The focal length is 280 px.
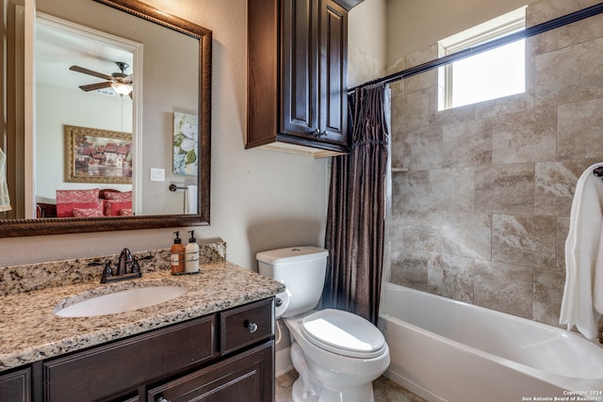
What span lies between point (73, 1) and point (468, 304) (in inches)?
110

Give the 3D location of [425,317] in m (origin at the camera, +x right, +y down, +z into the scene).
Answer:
(0.96, 0.91, 2.19)

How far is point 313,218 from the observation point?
2.08 m

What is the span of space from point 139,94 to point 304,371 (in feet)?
5.55

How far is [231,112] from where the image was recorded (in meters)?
1.61

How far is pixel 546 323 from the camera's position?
177 centimetres

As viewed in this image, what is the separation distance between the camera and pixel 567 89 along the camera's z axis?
5.54 ft

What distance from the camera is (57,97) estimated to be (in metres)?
1.11

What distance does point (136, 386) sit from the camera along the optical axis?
2.59 feet

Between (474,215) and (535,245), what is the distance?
39cm

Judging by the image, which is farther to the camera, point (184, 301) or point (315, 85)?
point (315, 85)

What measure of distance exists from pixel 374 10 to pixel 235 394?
9.70 ft

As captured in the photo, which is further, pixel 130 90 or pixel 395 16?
pixel 395 16

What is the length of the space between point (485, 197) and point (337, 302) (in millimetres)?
1295

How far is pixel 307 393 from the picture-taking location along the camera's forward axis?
1583 millimetres

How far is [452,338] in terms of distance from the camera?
203 centimetres

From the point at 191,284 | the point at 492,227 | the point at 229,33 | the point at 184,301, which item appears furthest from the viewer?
the point at 492,227

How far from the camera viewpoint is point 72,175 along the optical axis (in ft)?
3.74

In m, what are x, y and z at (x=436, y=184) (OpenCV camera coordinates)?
(1.08, -0.13, 2.25)

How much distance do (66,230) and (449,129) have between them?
95.8 inches

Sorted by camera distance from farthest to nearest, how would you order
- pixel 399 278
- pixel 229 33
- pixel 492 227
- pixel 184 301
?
pixel 399 278, pixel 492 227, pixel 229 33, pixel 184 301

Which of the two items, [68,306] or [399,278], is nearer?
[68,306]

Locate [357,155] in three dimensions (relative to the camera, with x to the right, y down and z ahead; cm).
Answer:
(37, -30, 186)
